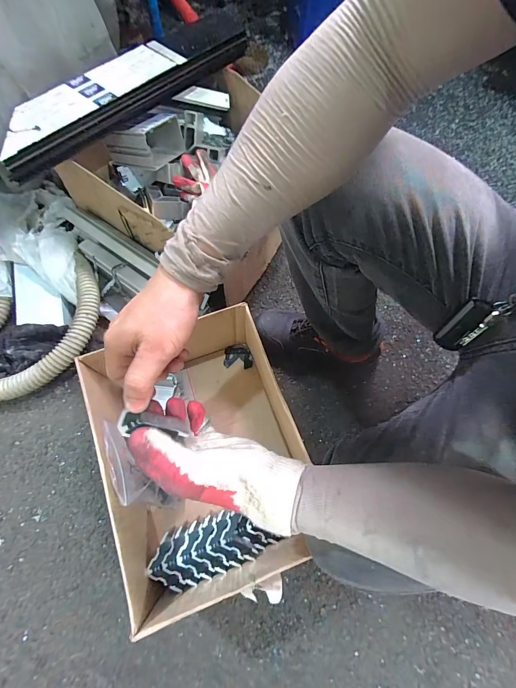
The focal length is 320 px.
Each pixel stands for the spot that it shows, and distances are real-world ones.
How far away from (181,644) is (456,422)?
584 millimetres

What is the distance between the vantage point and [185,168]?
738mm

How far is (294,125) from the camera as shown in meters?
0.236

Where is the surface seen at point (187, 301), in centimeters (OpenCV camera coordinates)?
(-6.2, -3.7, 27.7)

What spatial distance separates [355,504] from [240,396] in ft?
1.419

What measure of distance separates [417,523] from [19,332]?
0.778m

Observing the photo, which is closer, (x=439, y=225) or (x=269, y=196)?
(x=269, y=196)

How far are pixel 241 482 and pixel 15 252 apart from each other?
781 millimetres

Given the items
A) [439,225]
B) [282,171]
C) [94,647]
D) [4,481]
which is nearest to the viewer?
[282,171]

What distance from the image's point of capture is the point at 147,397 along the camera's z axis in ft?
0.894

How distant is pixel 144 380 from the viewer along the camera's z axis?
0.262m

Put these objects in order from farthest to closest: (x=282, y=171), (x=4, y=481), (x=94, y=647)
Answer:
(x=4, y=481) > (x=94, y=647) > (x=282, y=171)

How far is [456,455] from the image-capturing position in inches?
12.90

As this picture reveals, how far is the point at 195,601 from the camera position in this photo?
16.57 inches

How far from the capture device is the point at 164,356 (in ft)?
0.880

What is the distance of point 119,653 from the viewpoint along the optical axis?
0.533 meters

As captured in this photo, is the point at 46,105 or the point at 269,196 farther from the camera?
the point at 46,105

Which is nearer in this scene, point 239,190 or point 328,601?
point 239,190

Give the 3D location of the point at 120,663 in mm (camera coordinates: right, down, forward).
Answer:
(-228, 531, 528)

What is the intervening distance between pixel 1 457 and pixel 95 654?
396 millimetres

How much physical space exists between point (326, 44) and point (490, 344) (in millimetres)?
342

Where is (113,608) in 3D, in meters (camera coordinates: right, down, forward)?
(-0.252, 0.462, 0.555)

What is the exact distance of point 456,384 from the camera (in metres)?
0.394
